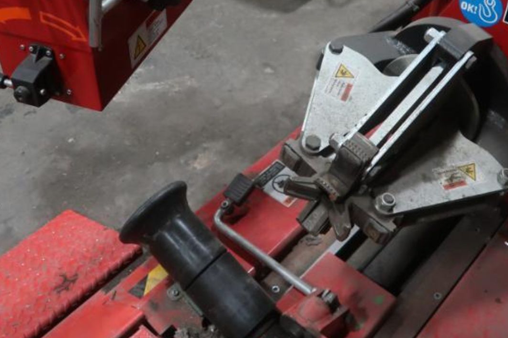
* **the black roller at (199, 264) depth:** 1.579 m
